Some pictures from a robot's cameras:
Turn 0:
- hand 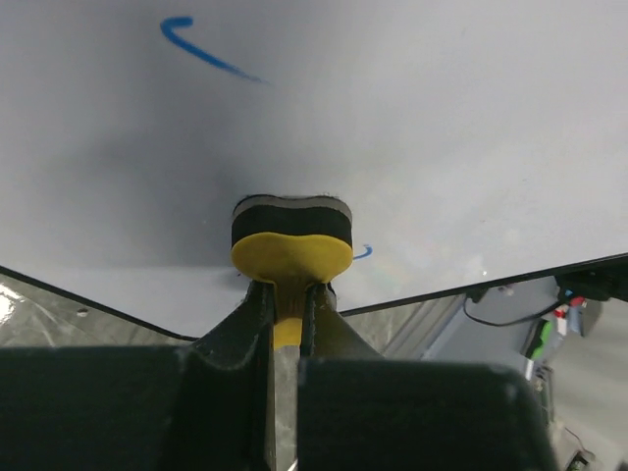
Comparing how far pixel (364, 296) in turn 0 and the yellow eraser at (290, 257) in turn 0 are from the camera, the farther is pixel (364, 296) in turn 0.
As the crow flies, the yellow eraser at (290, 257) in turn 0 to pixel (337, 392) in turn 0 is 9.2 cm.
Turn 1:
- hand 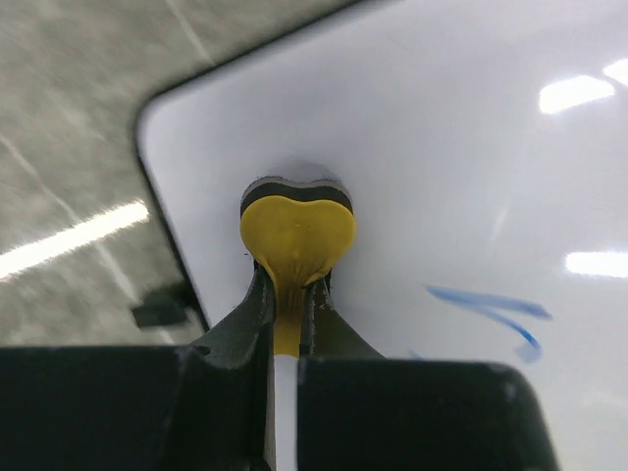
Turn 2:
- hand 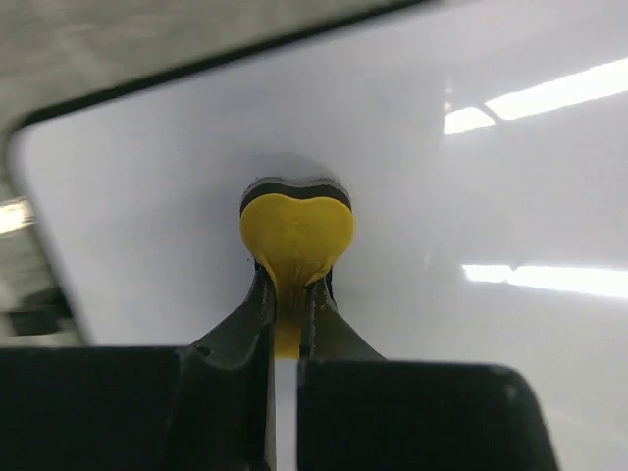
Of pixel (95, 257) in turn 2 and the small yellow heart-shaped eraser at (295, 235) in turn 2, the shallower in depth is the small yellow heart-shaped eraser at (295, 235) in turn 2.
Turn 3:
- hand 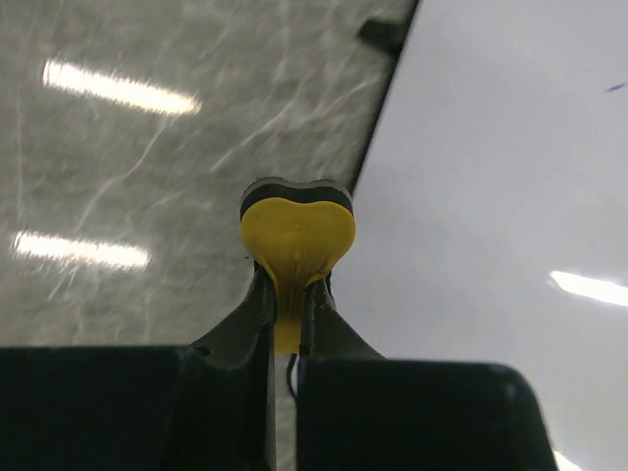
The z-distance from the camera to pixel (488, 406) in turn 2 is 3.0 cm.
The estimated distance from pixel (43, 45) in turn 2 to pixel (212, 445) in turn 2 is 21.1 cm.
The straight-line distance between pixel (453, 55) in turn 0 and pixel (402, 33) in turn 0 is 1.4 cm.
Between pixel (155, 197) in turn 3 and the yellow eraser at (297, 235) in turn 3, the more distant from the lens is pixel (155, 197) in turn 3.
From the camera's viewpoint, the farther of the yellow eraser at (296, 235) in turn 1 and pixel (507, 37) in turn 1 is pixel (507, 37) in turn 1.
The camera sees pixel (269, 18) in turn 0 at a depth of 7.9 cm.
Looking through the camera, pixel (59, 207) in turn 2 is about 17.7 cm away.
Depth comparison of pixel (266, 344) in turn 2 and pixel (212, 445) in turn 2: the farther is pixel (266, 344) in turn 2.
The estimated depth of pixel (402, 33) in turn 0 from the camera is 8.3 cm.
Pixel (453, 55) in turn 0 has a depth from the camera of 8.7 cm.
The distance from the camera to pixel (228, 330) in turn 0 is 8.8 cm.
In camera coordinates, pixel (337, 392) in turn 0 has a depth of 3.1 cm.
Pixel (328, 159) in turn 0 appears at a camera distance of 11.3 cm.
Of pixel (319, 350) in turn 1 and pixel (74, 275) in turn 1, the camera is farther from pixel (74, 275) in turn 1.
